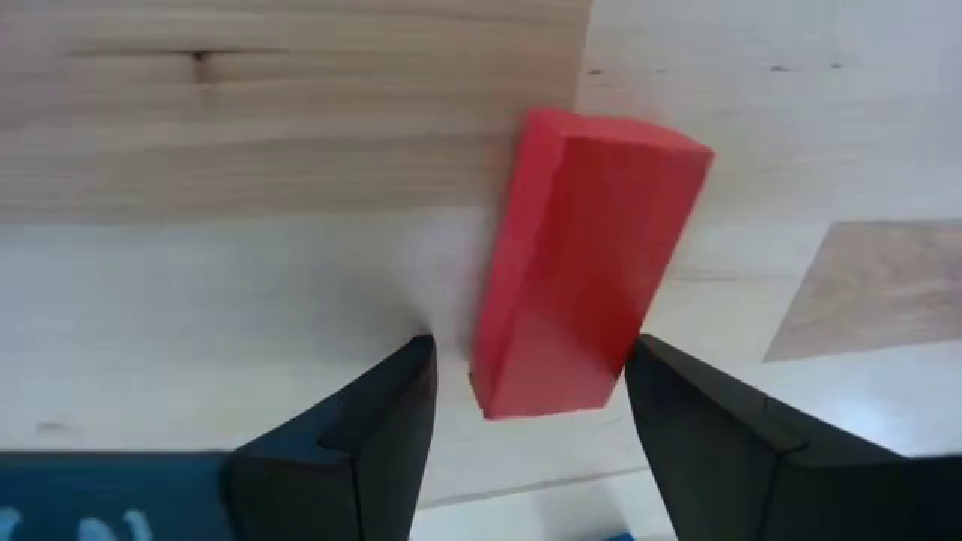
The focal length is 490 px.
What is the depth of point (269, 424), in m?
0.101
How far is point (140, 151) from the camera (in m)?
0.067
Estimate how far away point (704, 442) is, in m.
0.075
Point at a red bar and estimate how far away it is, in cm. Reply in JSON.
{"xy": [609, 172], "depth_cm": 7.5}
